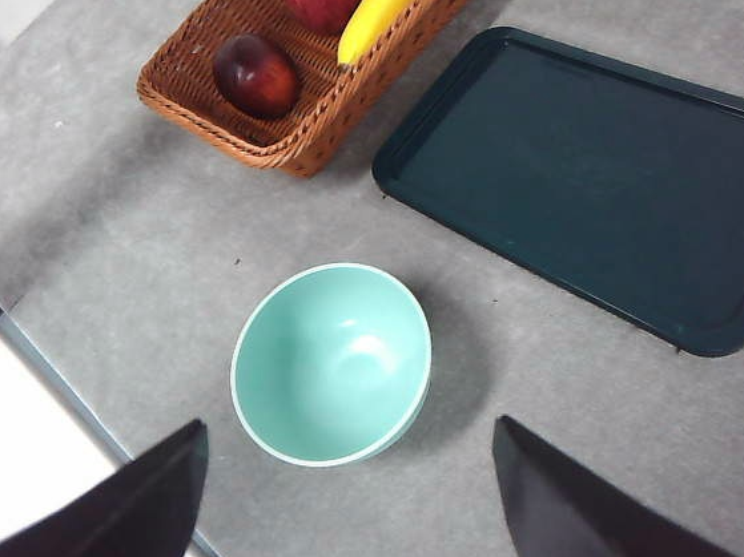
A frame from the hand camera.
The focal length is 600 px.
What about the teal bowl at (332, 362), within 10 centimetres of the jaw tips? Reply YES or NO.
Answer: NO
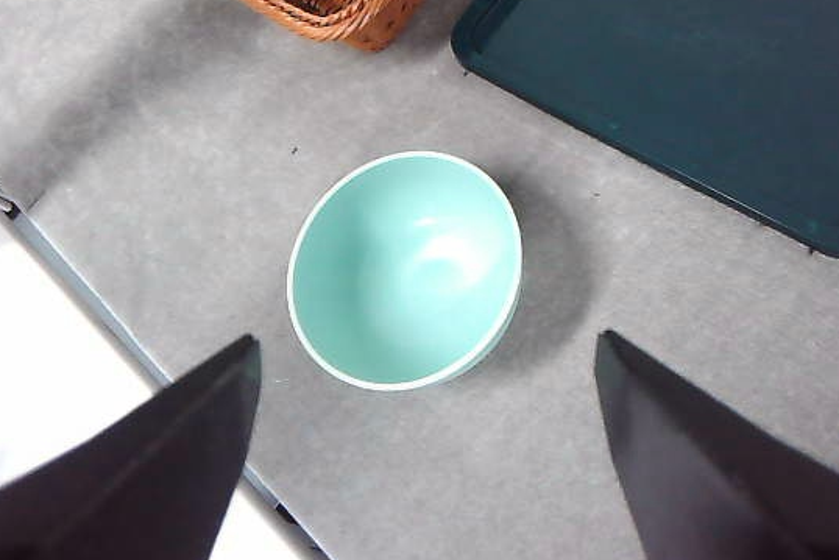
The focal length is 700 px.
What about the bowl at (406, 270), within 12 centimetres of the jaw tips? Reply YES or NO.
Answer: NO
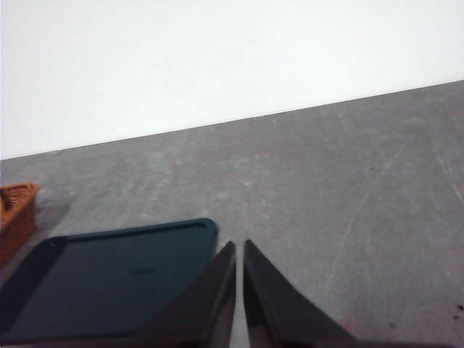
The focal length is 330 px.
What about the dark tray at (109, 278), within 60 centimetres of the jaw tips? Reply YES or NO.
Answer: YES
